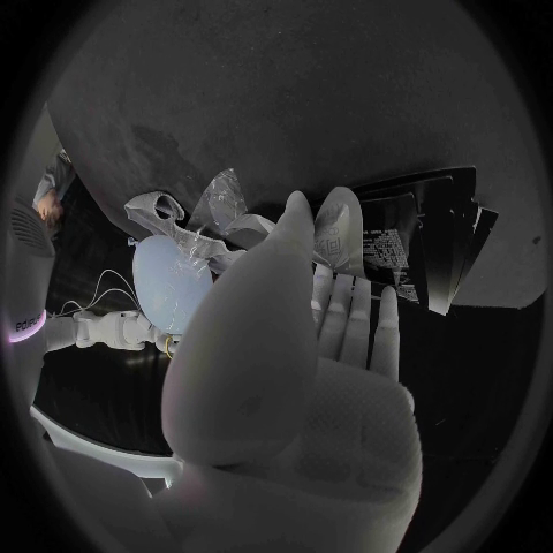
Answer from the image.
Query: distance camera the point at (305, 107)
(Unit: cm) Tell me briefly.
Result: 6.2cm, roughly.
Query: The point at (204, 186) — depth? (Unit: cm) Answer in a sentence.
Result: It's 14.1cm away.
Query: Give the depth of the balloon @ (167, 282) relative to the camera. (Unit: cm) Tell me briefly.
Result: Looks like 26.9cm.
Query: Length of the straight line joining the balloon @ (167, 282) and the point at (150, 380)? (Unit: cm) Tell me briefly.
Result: Looks like 129.5cm.
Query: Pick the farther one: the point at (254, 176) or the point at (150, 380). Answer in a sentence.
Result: My answer is the point at (150, 380).
